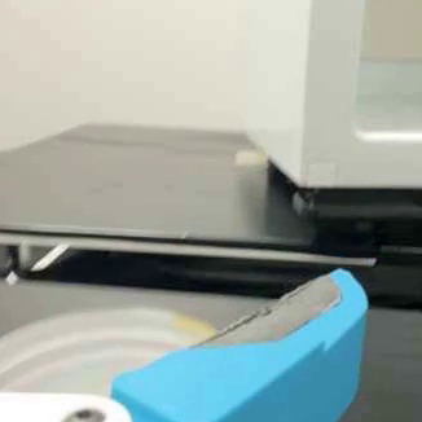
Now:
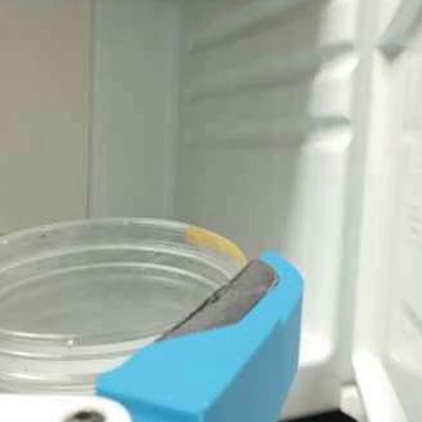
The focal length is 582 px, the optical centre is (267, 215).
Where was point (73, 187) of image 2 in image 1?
out of view
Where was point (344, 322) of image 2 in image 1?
out of view
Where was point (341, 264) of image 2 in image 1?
out of view
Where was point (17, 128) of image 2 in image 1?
out of view
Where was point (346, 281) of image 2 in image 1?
out of view
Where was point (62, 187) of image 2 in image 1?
out of view
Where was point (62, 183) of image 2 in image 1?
out of view
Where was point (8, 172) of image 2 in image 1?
[395, 1]
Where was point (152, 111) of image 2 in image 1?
out of view
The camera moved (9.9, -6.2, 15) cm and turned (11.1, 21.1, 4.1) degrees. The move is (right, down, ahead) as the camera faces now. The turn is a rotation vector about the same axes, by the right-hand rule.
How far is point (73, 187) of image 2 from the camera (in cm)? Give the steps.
Same point in image 1: out of view, so can't triangulate
Depth by eye ≈ 50.3 cm
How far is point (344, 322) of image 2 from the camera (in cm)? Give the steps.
Same point in image 1: out of view, so can't triangulate
Depth by eye ≈ 34.9 cm
